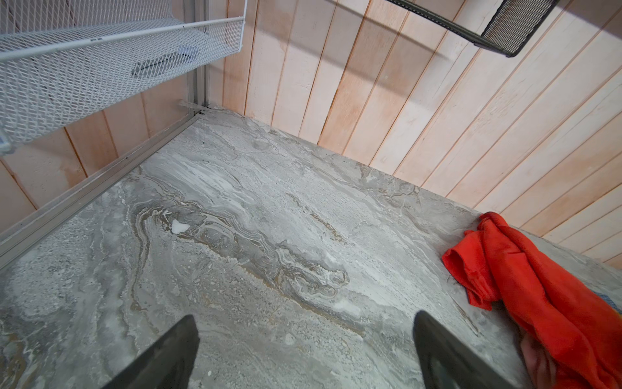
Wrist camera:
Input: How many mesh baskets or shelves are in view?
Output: Two are in view, one white and one black.
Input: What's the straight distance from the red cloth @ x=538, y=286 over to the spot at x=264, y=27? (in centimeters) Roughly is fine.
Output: It comes to 58 cm.
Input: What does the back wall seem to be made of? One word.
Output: Wood
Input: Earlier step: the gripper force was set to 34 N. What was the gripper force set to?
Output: The gripper force was set to 34 N.
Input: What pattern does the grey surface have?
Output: It has swirling, marble-like veins.
